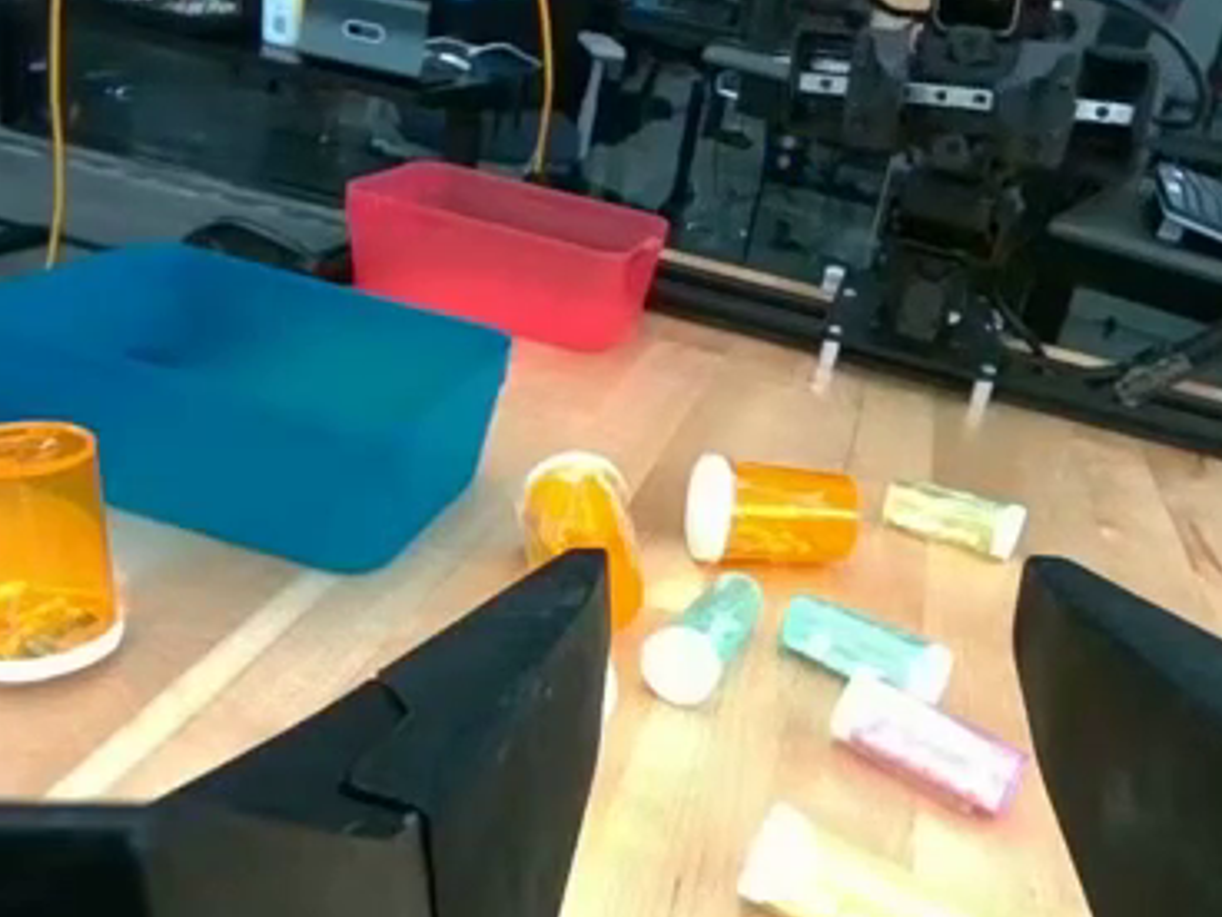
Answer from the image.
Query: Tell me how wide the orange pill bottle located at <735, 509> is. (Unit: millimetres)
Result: 42 millimeters
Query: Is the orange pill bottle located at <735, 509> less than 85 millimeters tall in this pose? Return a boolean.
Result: True
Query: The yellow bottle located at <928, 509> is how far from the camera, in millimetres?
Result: 540 millimeters
